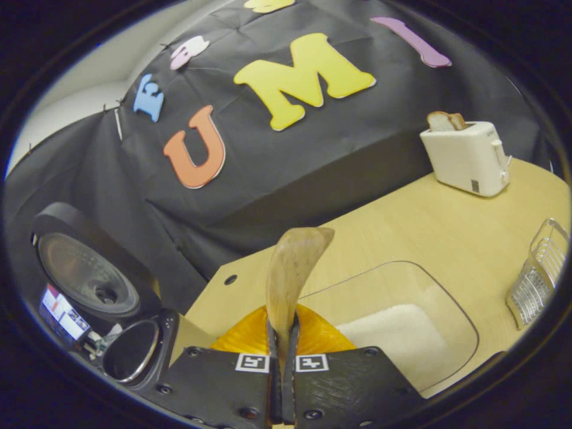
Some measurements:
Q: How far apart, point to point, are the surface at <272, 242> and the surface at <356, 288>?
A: 47.5 cm
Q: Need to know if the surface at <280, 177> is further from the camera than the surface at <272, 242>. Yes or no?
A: no
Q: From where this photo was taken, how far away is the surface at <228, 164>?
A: 63.1 cm
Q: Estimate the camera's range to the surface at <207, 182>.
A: 68.2 cm
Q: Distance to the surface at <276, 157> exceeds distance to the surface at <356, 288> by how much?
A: 28.7 cm
